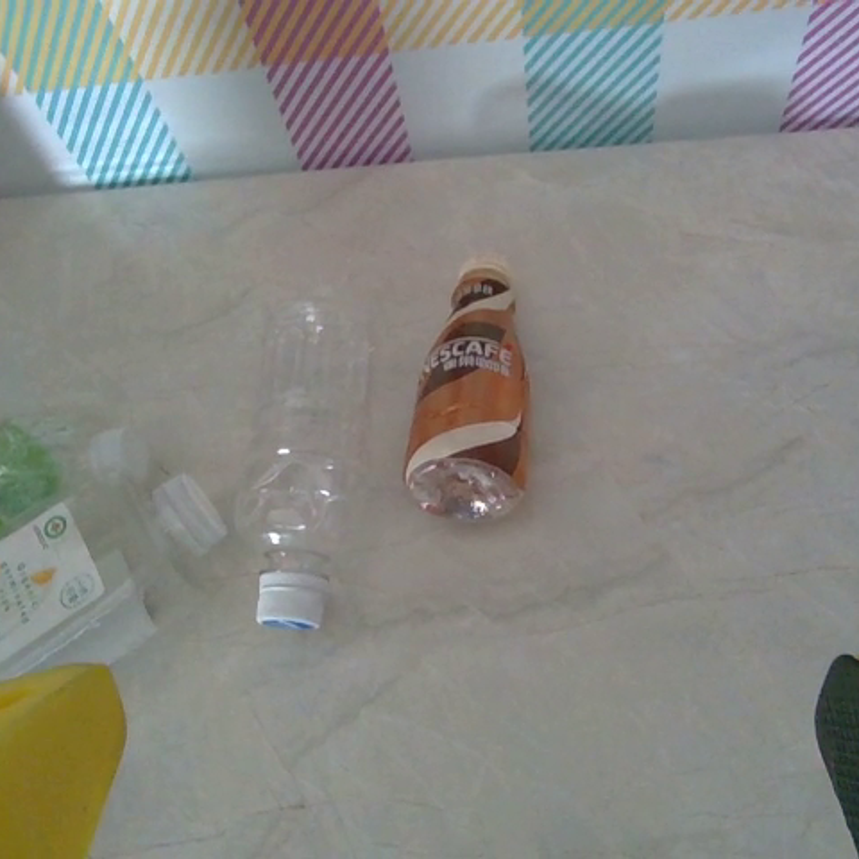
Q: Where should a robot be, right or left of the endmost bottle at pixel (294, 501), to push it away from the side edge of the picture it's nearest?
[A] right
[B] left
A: [B]
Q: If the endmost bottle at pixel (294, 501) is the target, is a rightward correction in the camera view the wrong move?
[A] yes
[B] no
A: [A]
